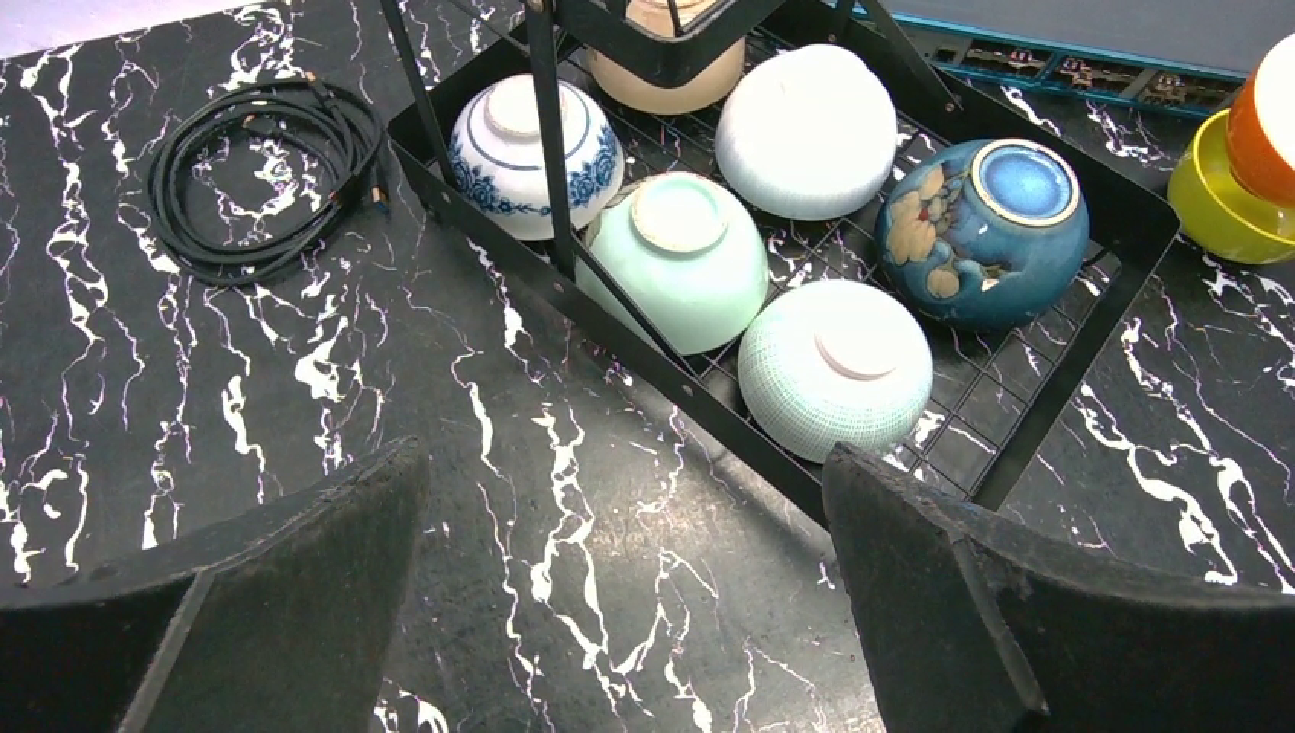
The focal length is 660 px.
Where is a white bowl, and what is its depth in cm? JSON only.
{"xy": [807, 133], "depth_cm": 39.4}
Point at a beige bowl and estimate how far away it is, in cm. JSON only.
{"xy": [645, 103], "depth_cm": 46.2}
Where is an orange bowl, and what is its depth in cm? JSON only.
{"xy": [1260, 122], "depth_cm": 38.0}
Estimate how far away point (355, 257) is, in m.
0.448
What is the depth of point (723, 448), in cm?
40.1
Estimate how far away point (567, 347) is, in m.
0.425
